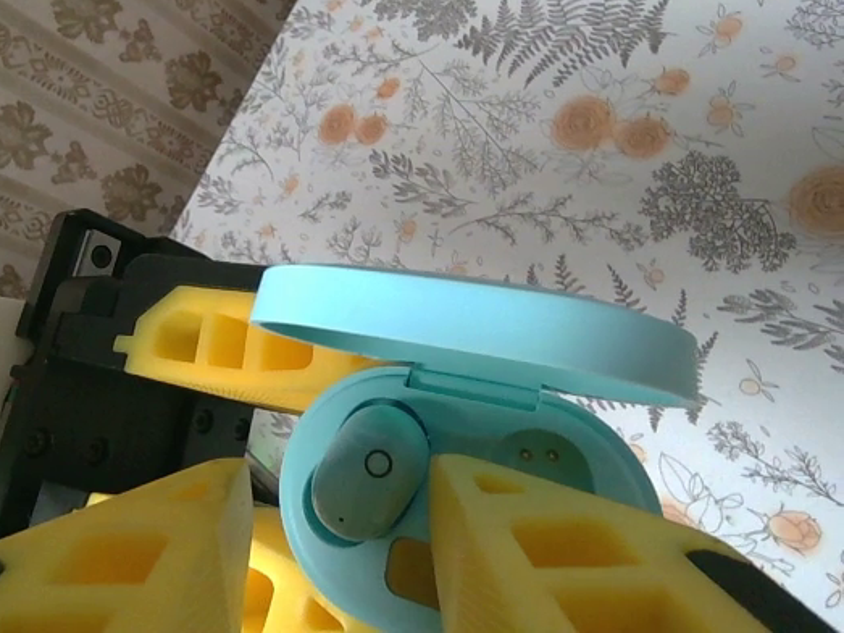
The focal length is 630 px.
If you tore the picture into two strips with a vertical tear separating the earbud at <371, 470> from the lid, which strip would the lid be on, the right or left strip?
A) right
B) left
A
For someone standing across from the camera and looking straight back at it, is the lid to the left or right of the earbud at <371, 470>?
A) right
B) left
B
